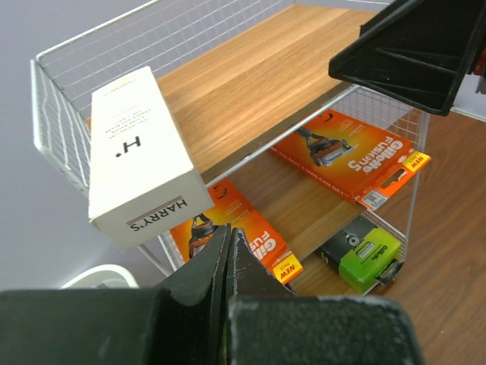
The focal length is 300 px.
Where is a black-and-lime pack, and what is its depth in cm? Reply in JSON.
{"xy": [361, 251], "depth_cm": 48.9}
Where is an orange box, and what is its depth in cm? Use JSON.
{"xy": [231, 208], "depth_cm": 36.0}
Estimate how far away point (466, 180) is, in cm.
59.3
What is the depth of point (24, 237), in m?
0.421
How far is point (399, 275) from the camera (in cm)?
51.0
